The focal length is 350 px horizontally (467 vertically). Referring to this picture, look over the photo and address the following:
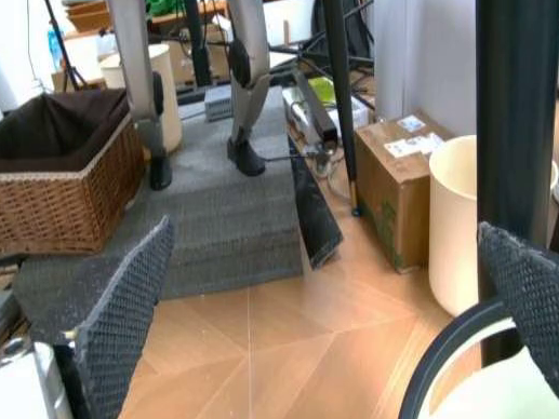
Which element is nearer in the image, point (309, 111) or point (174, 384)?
point (174, 384)

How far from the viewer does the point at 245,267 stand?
2.985 ft

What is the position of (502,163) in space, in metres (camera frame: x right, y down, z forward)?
(0.158, -0.025, 0.243)

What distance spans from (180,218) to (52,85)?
1967 mm

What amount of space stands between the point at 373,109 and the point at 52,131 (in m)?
1.250

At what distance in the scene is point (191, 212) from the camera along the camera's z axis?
39.81 inches

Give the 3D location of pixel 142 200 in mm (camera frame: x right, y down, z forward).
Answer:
(-428, -22, 1104)

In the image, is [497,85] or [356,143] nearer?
[497,85]

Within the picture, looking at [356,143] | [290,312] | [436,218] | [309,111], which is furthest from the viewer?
[309,111]

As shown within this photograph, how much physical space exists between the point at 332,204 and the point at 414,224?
0.335 metres

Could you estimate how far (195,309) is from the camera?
2.939 ft

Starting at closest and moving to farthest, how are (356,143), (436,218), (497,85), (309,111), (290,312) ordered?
(497,85) < (436,218) < (290,312) < (356,143) < (309,111)

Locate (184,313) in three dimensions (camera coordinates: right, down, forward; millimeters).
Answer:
(-241, 198, 890)

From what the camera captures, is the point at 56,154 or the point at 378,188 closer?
the point at 378,188

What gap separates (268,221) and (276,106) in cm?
66.9

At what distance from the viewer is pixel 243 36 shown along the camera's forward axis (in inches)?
35.37

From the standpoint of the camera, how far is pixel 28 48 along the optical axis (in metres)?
2.293

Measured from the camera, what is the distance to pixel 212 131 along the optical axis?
140.1cm

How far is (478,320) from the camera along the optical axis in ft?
0.780

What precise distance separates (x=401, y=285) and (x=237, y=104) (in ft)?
1.919

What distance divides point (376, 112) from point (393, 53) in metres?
0.273

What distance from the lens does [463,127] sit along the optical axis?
868 millimetres

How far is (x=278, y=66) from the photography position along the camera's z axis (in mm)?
2004
